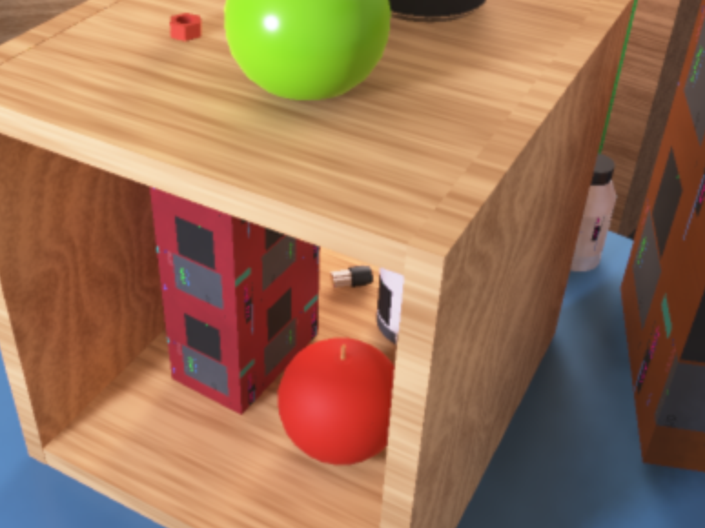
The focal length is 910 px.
Q: Report the depth value at the point at x=285, y=317. I need it in inches. Roughly is fine.
A: approx. 25 inches
Q: What's the as-the-crow-flies distance from the point at x=328, y=375 to the box near x=232, y=299 in inches? Roughly is fine.
A: approx. 3 inches
Q: Calculate the distance from the point at x=328, y=261 to the point at x=285, y=317. I need it in inches. Roughly is fine.
A: approx. 5 inches
Q: Quick one: depth of the point at x=164, y=104 in inches? Roughly is fine.
A: approx. 17 inches
Q: Camera-to-box near x=232, y=299 range in inches? Roughly is fine.
A: approx. 22 inches
Q: How far off is the point at x=372, y=437 from whoever took this picture in inches? Roughly is fine.
A: approx. 22 inches
Q: What's the distance from my viewpoint to the point at x=594, y=6 in inches? Roughly is fine.
A: approx. 21 inches
Q: Measure how far the point at x=594, y=6 and the point at x=372, y=437 are from each other. I need it in inches. Roughly is fine.
A: approx. 11 inches
